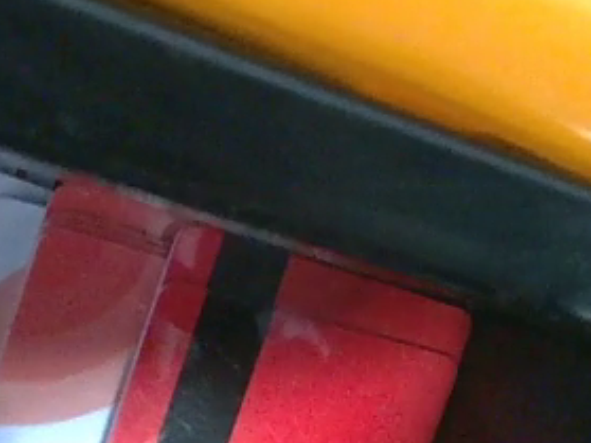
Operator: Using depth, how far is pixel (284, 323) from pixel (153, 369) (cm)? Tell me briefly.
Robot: Taking depth into account, pixel (284, 323) and pixel (153, 369) are 1.8 centimetres apart.
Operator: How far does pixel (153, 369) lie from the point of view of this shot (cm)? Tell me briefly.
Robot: In this image, the depth of pixel (153, 369) is roughly 10.8 centimetres.
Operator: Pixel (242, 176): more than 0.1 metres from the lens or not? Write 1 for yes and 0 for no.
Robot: 0
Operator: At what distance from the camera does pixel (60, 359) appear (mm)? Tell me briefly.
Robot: The camera is separated from pixel (60, 359) by 104 millimetres.
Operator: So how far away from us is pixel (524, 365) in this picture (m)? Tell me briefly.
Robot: From the viewpoint of this photo, pixel (524, 365) is 0.110 metres away.
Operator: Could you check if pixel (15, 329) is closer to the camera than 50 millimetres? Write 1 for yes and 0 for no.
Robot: 0
